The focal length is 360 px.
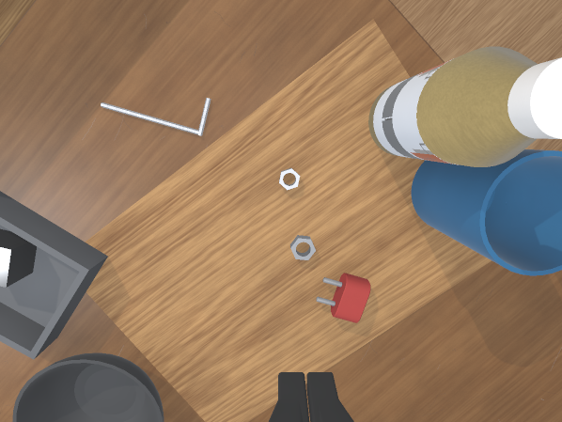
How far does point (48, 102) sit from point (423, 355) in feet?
1.33

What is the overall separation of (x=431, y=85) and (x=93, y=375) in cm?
37.0

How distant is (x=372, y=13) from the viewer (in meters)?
0.29

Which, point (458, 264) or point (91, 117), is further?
point (458, 264)

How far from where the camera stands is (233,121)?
11.85 inches

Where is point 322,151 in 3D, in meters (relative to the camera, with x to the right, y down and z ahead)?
(0.036, -0.051, 0.306)

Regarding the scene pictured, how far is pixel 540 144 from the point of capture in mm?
1178

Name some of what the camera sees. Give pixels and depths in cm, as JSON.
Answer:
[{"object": "bottle", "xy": [478, 108], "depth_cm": 16.1}, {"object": "block", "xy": [4, 257], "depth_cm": 28.2}, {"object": "plug", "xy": [348, 297], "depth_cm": 30.8}, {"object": "bowl", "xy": [89, 399], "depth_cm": 34.4}, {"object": "hex key", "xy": [163, 121], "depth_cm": 29.6}, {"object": "mug", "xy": [515, 211], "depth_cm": 28.3}]

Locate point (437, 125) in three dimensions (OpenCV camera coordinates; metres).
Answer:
(0.079, -0.043, 0.182)

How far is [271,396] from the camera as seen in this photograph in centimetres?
35.2

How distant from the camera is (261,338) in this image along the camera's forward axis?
0.34m

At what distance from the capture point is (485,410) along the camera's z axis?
363 millimetres

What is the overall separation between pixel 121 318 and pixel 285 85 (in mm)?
255

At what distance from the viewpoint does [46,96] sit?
0.29 metres

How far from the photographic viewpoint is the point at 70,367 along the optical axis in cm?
32.5

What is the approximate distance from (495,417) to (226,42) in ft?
1.44

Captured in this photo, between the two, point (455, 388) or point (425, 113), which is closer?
point (425, 113)
